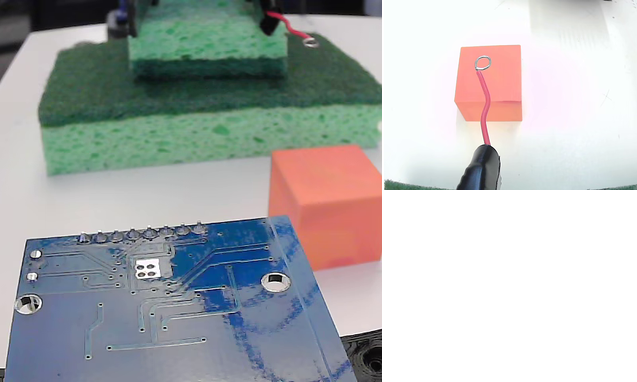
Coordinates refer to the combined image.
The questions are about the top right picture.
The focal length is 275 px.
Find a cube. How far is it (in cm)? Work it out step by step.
Location: (498, 84)
Opposite edges: (456, 84), (521, 83)
Span in pixels = sqrt((521 - 456)^2 + (84 - 83)^2) = 65 px
Actual span ≈ 5.2 cm
Depth = focal length * actual span / span in pixels = 275 * 5.2 / 65 = 22.0 cm
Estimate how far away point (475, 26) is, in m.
0.304
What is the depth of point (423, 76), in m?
0.279
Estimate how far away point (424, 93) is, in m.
0.270
